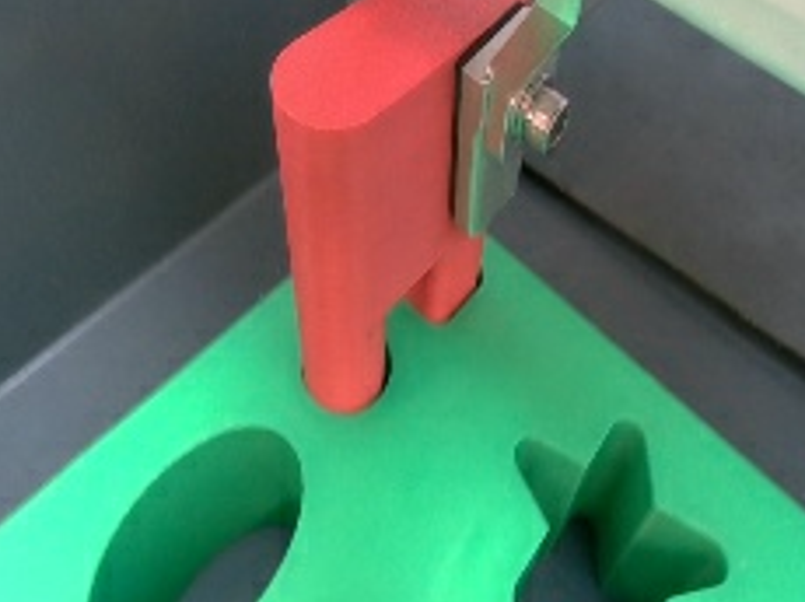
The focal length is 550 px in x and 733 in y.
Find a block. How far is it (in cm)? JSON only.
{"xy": [428, 495], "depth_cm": 14.5}
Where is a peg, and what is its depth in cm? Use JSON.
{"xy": [351, 180], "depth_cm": 10.6}
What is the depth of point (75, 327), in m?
0.226
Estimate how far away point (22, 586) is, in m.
0.128
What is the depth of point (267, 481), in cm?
16.9
